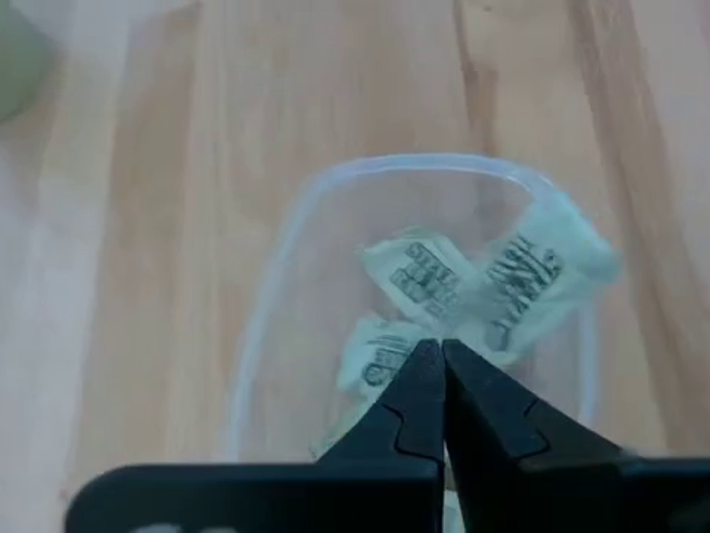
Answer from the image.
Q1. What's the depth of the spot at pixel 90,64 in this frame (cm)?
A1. 29.6 cm

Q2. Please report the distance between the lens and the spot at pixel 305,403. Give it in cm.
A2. 18.8 cm

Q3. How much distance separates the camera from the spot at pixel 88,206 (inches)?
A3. 10.2 in

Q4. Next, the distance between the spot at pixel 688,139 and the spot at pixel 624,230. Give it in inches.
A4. 1.7 in

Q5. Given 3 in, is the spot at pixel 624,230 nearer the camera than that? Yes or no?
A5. No

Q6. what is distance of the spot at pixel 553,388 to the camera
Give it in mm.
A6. 159 mm

